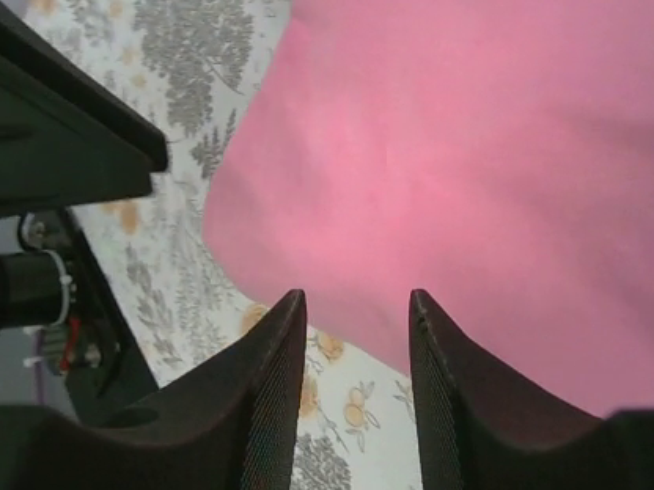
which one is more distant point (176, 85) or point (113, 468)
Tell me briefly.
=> Point (176, 85) is more distant.
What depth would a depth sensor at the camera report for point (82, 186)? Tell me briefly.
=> It's roughly 0.184 meters from the lens.
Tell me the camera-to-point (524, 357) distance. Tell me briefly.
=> Approximately 0.233 meters.
